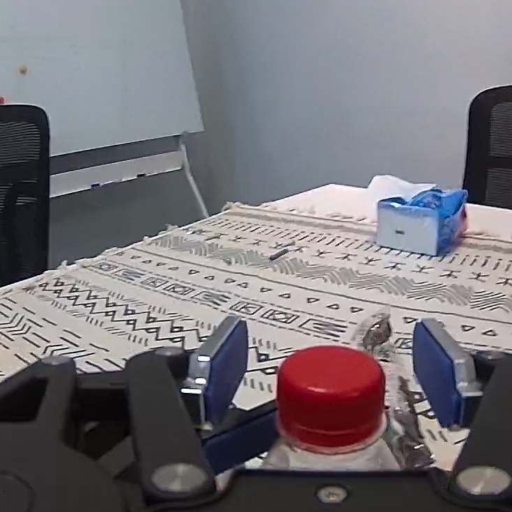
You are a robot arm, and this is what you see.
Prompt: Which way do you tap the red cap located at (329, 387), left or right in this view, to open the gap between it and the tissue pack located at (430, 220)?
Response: left

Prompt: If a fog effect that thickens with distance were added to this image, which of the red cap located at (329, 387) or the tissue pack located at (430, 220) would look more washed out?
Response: the tissue pack

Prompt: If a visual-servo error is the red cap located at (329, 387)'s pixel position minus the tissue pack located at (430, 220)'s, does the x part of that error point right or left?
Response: left

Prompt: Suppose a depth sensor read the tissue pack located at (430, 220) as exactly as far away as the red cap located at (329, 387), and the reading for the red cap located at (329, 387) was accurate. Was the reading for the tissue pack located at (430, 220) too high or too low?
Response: too low

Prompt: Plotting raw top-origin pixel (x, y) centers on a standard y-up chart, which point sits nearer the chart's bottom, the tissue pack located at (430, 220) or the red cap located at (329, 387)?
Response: the tissue pack

